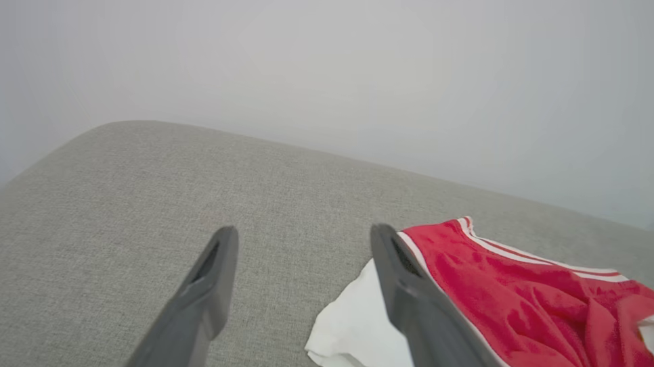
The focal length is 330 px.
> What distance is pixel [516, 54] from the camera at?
20.9 inches.
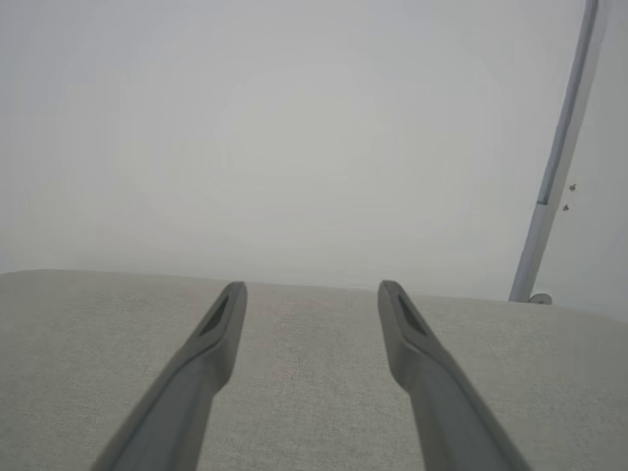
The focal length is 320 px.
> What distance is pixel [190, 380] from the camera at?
3.0 inches.
